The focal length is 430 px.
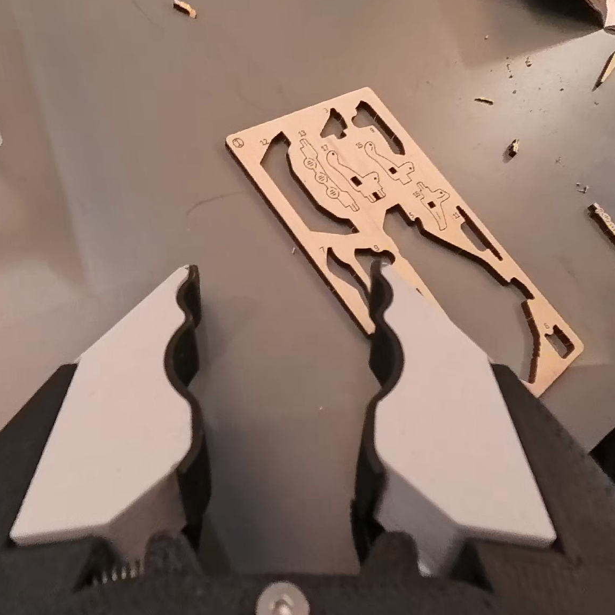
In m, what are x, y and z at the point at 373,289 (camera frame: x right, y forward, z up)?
(0.019, 0.126, 0.005)

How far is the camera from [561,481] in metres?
0.070

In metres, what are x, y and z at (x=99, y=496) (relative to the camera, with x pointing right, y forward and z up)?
(-0.032, 0.063, -0.029)

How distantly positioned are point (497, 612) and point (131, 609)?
1.64 inches

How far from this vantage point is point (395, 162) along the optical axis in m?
0.213

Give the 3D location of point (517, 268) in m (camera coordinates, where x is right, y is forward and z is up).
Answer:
(0.099, 0.211, 0.018)

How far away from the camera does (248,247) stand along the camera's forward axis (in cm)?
17.3

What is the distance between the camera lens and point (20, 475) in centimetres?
6.6

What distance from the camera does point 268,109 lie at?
0.205 metres

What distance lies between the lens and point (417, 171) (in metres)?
0.215

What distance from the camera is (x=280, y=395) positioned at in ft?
0.506

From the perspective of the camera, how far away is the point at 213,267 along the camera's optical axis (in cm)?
16.5

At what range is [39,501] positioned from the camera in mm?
62
